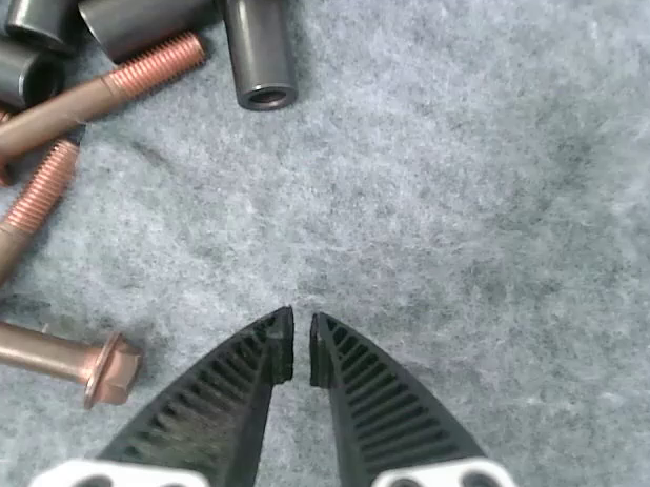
distance camera to point [453, 311]:
6 inches
estimated depth of point [165, 36]:
5 inches
estimated depth of point [75, 300]:
5 inches
distance point [187, 45] to point [75, 300]:
3 inches
point [42, 151] camera depth:
6 inches
point [475, 103] depth from viewpoint:
6 inches
